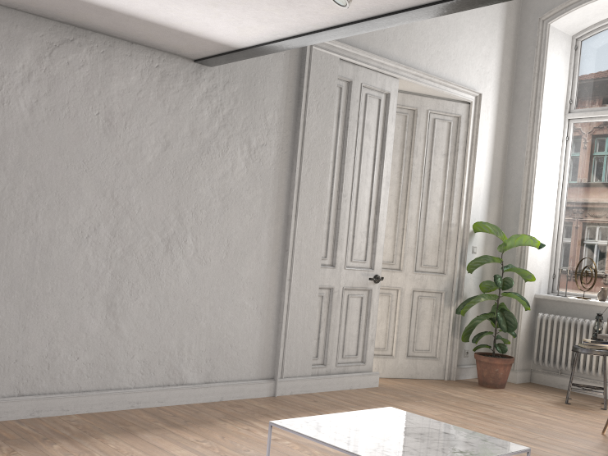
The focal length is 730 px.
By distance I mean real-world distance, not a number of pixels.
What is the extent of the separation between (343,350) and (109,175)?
8.76 ft

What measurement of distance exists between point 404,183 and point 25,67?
387 centimetres

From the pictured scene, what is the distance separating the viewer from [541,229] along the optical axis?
7.70m

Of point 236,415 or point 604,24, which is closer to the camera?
point 236,415

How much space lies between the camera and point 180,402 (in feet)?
17.1

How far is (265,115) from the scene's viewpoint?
18.6 feet

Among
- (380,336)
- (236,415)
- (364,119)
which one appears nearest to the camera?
(236,415)

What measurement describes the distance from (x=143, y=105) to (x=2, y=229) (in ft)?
4.12

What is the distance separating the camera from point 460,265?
7383 mm

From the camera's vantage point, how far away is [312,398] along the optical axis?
19.2 ft

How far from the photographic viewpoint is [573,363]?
285 inches

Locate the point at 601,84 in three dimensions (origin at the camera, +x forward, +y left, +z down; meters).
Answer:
(7.68, -3.10, -1.50)

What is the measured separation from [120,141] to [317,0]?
180 cm

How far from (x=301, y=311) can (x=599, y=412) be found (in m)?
2.79

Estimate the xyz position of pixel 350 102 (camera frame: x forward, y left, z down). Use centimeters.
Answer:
(628, -40, -107)

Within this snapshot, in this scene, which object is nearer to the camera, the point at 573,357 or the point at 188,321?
the point at 188,321

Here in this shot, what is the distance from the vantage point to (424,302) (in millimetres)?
7269

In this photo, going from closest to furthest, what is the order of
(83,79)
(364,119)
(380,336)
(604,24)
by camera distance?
(83,79)
(364,119)
(380,336)
(604,24)

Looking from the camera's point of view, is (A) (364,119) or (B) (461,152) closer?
(A) (364,119)

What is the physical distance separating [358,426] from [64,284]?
2254 mm

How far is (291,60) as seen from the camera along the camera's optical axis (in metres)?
5.81

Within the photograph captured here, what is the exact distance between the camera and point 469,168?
741 cm

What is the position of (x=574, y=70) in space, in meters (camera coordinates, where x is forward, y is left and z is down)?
(7.89, -2.90, -1.68)
